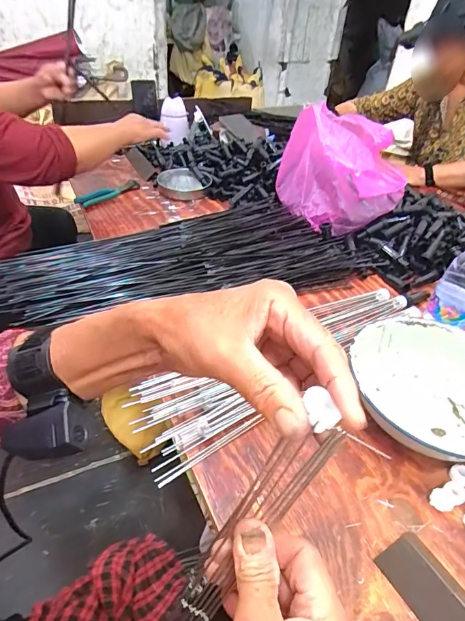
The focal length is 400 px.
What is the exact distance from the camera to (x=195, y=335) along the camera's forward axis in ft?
0.745

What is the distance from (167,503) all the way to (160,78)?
7.480ft

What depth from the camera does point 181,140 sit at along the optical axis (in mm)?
1110

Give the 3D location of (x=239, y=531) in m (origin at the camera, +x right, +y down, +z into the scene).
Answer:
(0.004, 0.131, 0.234)

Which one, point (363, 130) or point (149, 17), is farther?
point (149, 17)

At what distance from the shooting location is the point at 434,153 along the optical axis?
1.208 m

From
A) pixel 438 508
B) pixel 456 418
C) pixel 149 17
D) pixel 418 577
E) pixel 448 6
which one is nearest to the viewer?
pixel 418 577

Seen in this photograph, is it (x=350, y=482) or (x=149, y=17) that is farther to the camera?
(x=149, y=17)

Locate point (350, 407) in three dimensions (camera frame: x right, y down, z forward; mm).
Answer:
(60, 49, 200)

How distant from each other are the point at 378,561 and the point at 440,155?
3.899ft

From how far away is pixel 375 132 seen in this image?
76.2 cm

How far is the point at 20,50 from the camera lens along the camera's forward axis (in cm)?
187.3

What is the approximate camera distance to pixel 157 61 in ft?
7.224

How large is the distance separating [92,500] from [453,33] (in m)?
1.567

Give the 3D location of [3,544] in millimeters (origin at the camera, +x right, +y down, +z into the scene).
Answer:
(-594, 606, 1030)

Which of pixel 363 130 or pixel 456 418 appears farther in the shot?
pixel 363 130

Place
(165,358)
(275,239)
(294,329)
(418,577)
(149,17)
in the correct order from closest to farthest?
(294,329) < (165,358) < (418,577) < (275,239) < (149,17)

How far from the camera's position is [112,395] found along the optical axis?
1.256 m

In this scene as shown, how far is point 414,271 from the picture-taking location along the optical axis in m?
0.748

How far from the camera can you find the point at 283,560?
239 mm

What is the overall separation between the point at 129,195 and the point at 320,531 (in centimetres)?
79.0

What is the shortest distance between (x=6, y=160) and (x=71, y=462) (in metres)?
0.858

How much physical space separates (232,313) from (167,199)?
2.515ft
